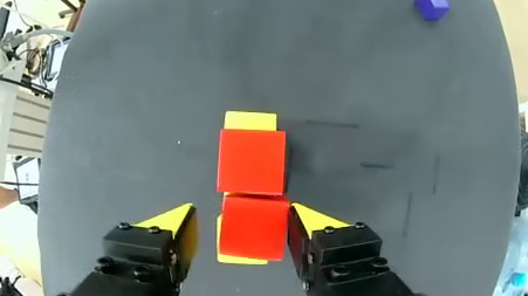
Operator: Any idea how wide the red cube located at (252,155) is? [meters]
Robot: about 0.030 m
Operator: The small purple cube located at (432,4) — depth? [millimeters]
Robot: about 212 mm
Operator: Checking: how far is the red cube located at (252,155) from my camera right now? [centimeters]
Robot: about 11.3 cm
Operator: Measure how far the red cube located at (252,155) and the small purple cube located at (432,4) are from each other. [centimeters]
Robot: about 28.0 cm
